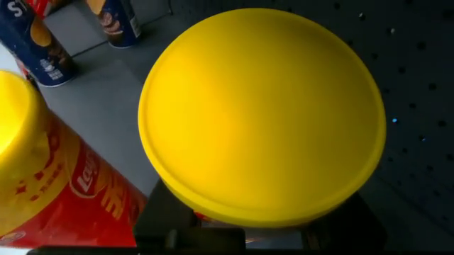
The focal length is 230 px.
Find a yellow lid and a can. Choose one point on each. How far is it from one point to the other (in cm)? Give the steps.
Yellow lid: at (21, 102), depth ~ 8.6 cm
Can: at (27, 38), depth ~ 31.2 cm
Difference across the image ~ 22.2 cm
Depth difference = 31.2 - 8.6 = 22.6 cm
Total distance = sqrt(difference across the image**2 + depth difference**2) = sqrt(22.2**2 + 22.6**2) = 31.7 cm
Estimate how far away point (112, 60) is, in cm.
41.2
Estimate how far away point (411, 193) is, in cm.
25.8
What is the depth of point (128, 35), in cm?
40.0
